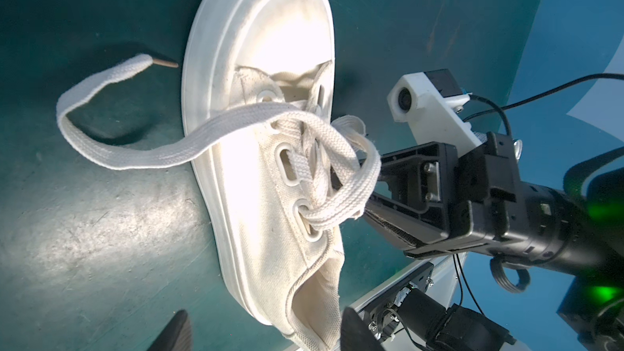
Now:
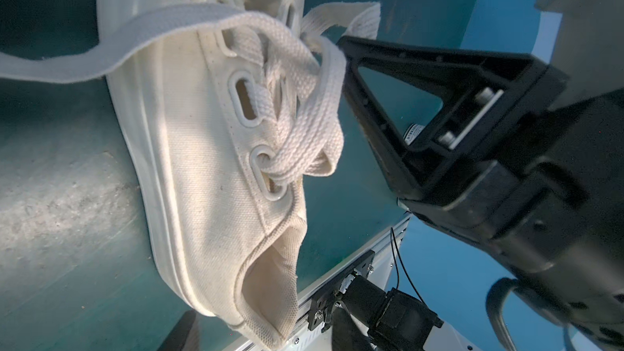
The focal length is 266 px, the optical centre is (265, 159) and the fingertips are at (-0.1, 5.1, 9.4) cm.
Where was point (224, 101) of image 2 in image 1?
[272, 167]
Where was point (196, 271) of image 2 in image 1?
[256, 290]
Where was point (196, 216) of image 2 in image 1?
[254, 249]
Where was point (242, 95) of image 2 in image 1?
[285, 161]
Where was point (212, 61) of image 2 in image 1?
[262, 139]
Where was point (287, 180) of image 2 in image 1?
[324, 227]
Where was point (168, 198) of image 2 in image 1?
[233, 235]
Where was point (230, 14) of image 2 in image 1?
[274, 112]
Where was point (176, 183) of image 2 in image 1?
[238, 225]
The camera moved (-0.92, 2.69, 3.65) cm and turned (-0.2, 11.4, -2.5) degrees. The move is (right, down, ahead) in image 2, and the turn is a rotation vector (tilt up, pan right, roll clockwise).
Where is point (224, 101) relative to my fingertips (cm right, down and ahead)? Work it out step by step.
Match in image 1: (272, 167)
Lens distortion: small
Corrected for the turn = (272, 167) rotated by (0.2, -11.4, 2.5) degrees = (218, 165)
Disparity in y = 165 − 101 = 64 px
Pixels from centre = 165 − 159 = 6 px
Depth = (focal length × move down − pixels from centre × move ahead) / disparity = (266 × 2.69 − 6 × 3.65) / 64 = (715.54 − 21.9) / 64 = 693.64 / 64 = 10.8 cm
Right of the camera ≈ -1.7 cm
Down from the camera ≈ -2.2 cm
From the fingertips = (right, down, depth) − fingertips = (-1.7, -2.2, 10.8) − (-0.1, 5.1, 9.4) = (-1.6, -7.3, 1.4) cm
Between the fingers? no
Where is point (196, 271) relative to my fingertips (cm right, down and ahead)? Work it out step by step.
Match in image 1: (256, 290)
Lens distortion: small, but non-square pixels can throw off triangulation
Depth ≈ 14.4 cm
Right of the camera ≈ -3.7 cm
Down from the camera ≈ 5.6 cm
From the fingertips = (right, down, depth) − fingertips = (-3.7, 5.6, 14.4) − (-0.1, 5.1, 9.4) = (-3.6, 0.5, 5.0) cm
Between the fingers? no
